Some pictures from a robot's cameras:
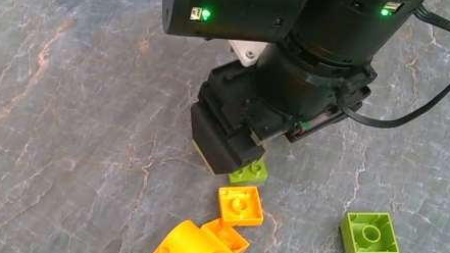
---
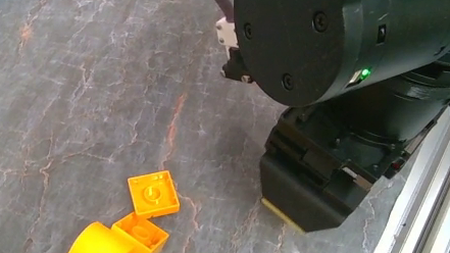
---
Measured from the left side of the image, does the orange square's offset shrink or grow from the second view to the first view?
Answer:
Grow.
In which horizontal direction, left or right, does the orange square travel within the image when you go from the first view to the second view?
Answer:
Left.
